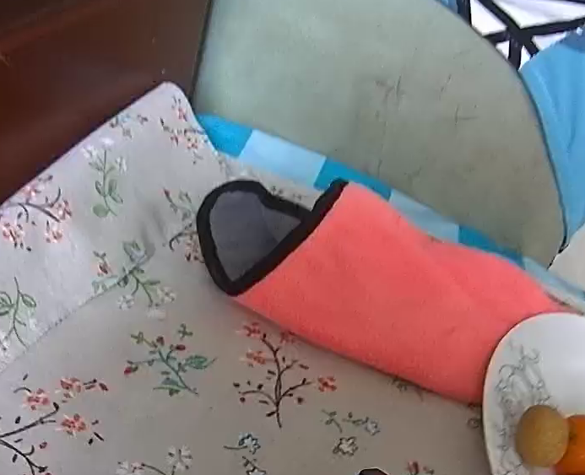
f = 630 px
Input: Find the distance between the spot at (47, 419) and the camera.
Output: 24.0 centimeters
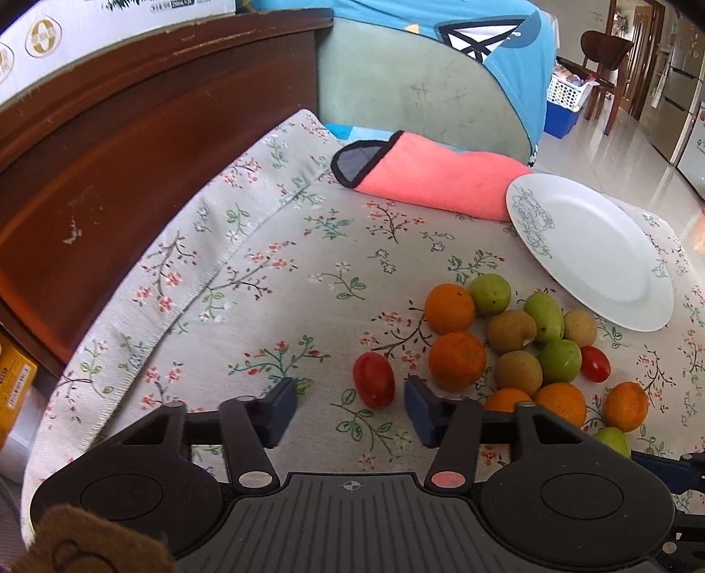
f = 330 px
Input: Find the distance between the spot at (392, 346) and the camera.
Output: 19.3 centimeters
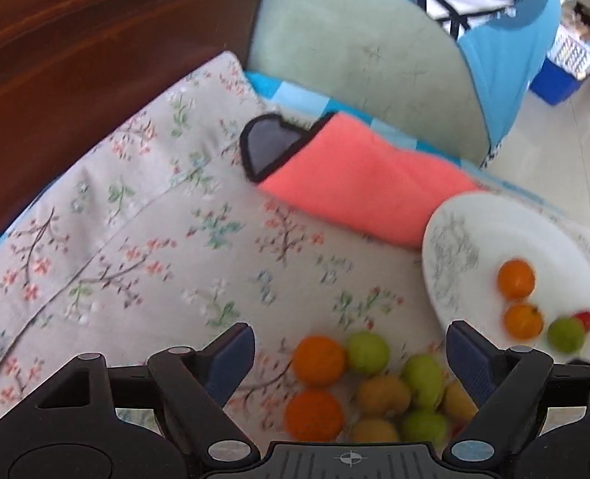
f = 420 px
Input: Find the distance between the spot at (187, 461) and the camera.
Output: 6.1 centimeters
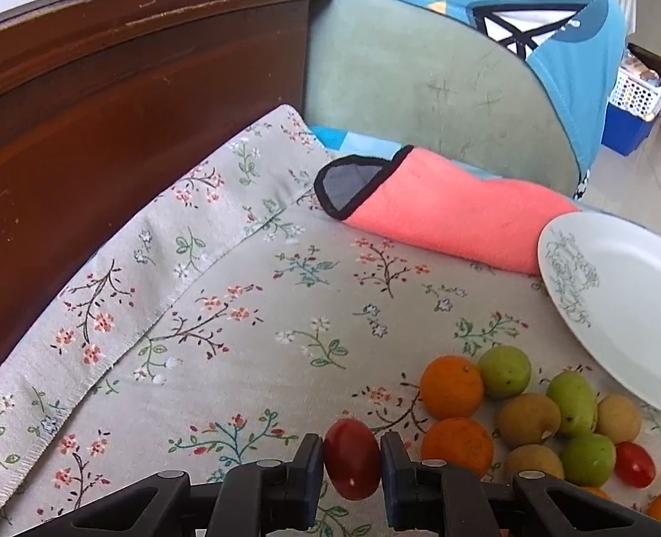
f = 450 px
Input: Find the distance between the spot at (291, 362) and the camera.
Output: 22.7 centimeters
